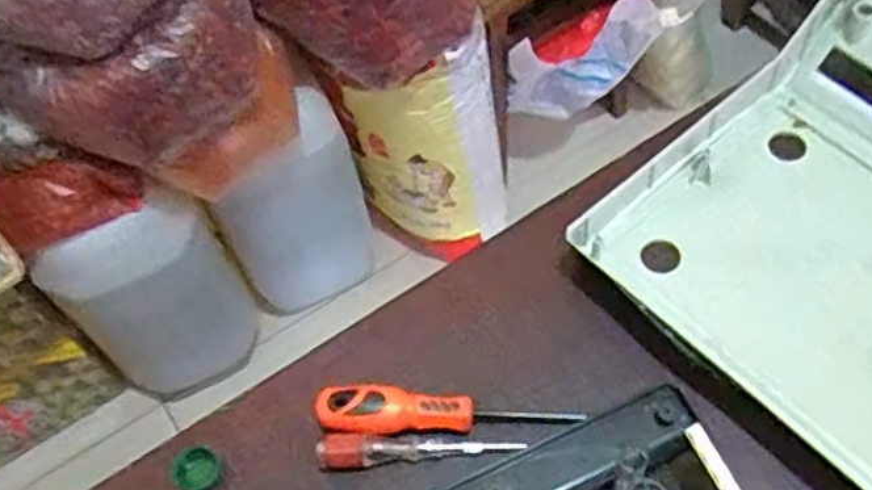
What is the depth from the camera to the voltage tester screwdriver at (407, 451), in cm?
58.6
